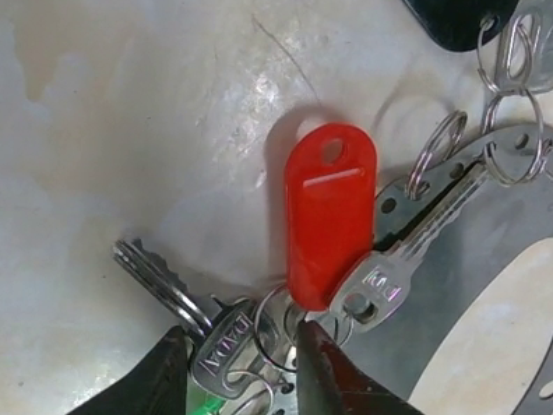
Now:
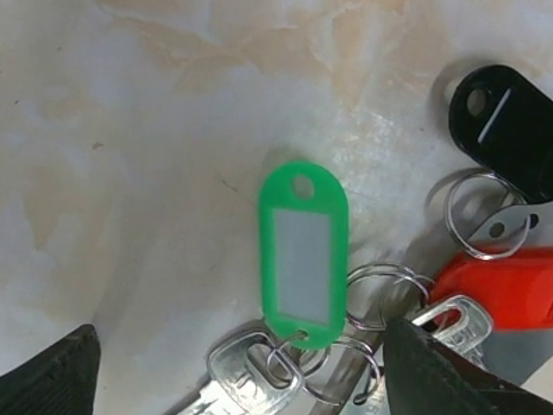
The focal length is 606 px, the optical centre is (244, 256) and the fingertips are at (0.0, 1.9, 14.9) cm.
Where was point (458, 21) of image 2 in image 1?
out of view
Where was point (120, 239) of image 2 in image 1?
[134, 92]
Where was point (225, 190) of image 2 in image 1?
[259, 37]
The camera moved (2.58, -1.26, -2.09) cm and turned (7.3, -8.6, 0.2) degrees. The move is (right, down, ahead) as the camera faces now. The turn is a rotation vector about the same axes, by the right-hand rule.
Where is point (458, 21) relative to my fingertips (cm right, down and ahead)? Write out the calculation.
In image 1: out of view, so can't triangulate
Estimated depth ≈ 13.7 cm
Right of the camera = (x - centre x) * depth / focal length = (458 - 244) * 13.7 / 606 = 4.8 cm
Down from the camera = (y - centre y) * depth / focal length = (21 - 256) * 13.7 / 606 = -5.3 cm
Offset = (right, down, depth) - fingertips = (4.8, -5.3, 13.7) - (0.0, 1.9, 14.9) = (4.8, -7.2, -1.2) cm
Would closing now pinch that exact spot? no
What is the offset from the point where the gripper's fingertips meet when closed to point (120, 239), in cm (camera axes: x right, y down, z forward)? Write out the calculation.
In image 1: (134, 92)
Lens distortion: small
Without the rotation = (134, 92) rotated by (-7.3, 8.6, -0.2) degrees = (227, 175)
Parallax in x = 227 - 120 = 107 px
Pixels from centre = 227 - 244 = -17 px
Depth = (focal length * move right - pixels from centre * move ahead) / parallax = (606 * 2.58 - (-17) * (-2.09)) / 107 = (1563.48 - 35.53) / 107 = 1527.95 / 107 = 14.3 cm
Right of the camera = (x - centre x) * depth / focal length = (120 - 244) * 14.3 / 606 = -2.9 cm
Down from the camera = (y - centre y) * depth / focal length = (239 - 256) * 14.3 / 606 = -0.4 cm
Offset = (right, down, depth) - fingertips = (-2.9, -0.4, 14.3) - (0.0, 1.9, 14.9) = (-2.9, -2.3, -0.6) cm
Would closing now pinch that exact spot? no
